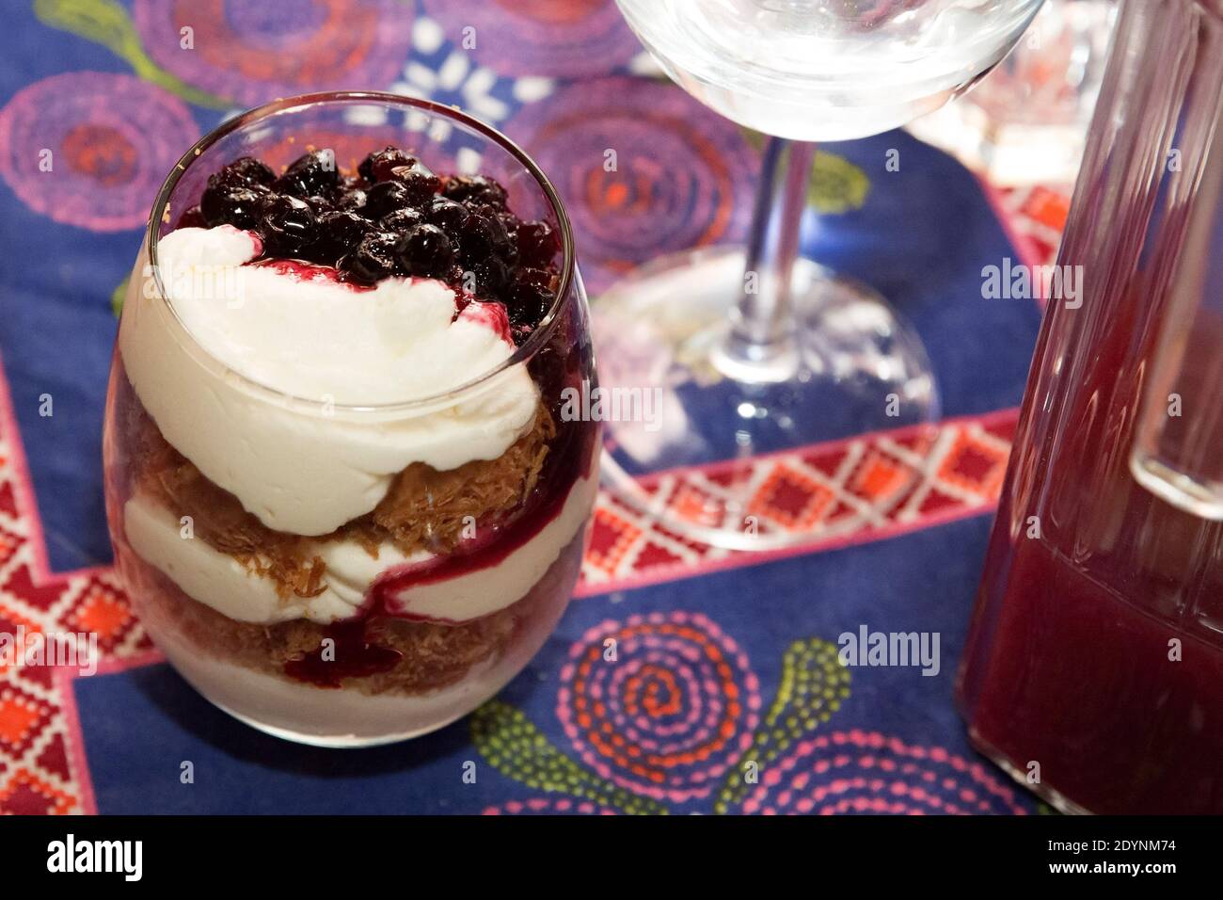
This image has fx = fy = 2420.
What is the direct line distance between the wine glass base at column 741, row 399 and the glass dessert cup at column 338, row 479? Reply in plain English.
In the real scene, the wine glass base at column 741, row 399 and the glass dessert cup at column 338, row 479 are separated by 14.7 cm, point to point.
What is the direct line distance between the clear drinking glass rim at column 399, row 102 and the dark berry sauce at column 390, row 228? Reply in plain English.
In the real scene, the clear drinking glass rim at column 399, row 102 and the dark berry sauce at column 390, row 228 are separated by 4.2 cm, point to point.
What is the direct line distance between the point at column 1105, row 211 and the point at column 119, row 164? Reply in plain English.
In the real scene, the point at column 1105, row 211 and the point at column 119, row 164 are separated by 20.9 cm, point to point.
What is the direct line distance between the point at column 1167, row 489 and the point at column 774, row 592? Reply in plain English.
In the real scene, the point at column 1167, row 489 and the point at column 774, row 592 are separated by 8.5 cm, point to point.
